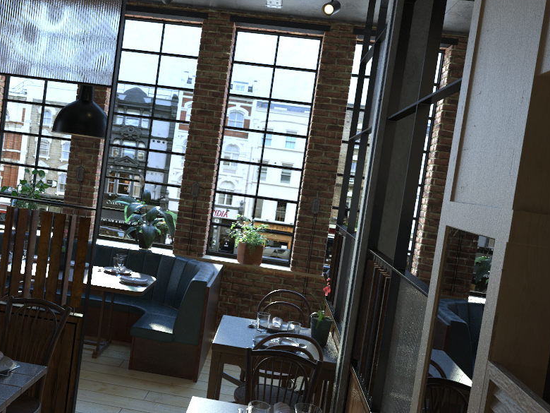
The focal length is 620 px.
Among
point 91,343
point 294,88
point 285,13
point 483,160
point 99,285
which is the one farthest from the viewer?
point 294,88

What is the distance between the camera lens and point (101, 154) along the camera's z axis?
6.34 metres

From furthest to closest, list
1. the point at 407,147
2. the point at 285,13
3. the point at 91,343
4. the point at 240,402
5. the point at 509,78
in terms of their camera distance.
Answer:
the point at 285,13, the point at 91,343, the point at 240,402, the point at 407,147, the point at 509,78

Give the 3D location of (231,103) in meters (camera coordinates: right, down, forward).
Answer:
(-0.46, -1.08, 6.52)

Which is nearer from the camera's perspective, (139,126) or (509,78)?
(509,78)

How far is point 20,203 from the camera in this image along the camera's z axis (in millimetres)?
6325

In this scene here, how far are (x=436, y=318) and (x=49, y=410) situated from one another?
7.86ft

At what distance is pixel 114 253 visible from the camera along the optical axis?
6122 millimetres

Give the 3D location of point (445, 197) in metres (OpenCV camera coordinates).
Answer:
(0.50, -0.03, 1.90)

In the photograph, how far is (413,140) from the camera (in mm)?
2535

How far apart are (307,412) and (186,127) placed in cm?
464

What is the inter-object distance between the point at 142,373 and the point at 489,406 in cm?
403

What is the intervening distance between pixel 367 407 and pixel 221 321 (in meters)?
1.65

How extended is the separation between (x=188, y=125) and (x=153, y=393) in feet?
9.78

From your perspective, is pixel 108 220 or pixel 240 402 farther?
pixel 108 220

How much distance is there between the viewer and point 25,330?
10.3 ft

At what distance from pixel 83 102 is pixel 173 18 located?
168 cm

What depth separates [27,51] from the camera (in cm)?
326

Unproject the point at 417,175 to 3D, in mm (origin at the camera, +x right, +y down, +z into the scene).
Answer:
(558, -123, 2541)

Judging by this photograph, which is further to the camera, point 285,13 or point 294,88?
point 294,88

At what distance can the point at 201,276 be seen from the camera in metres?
5.18

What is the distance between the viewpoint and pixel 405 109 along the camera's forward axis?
2.76 m

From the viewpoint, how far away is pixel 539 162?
4.50 ft
